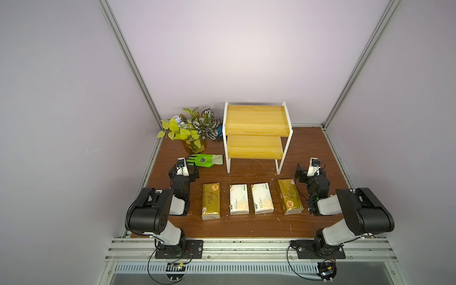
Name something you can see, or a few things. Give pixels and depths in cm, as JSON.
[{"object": "artificial green leafy plant", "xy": [192, 125], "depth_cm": 84.5}, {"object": "amber translucent plastic vase", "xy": [191, 146], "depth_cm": 102.9}]
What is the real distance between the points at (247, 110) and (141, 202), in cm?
58.2
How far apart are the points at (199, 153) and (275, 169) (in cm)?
47.8
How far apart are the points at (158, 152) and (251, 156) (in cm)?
63.1
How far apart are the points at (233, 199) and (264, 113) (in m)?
0.45
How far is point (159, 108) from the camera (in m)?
1.17
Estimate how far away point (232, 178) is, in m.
0.97
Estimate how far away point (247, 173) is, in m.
0.99
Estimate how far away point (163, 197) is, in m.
0.50
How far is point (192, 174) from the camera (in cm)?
82.9
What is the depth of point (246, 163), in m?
1.04
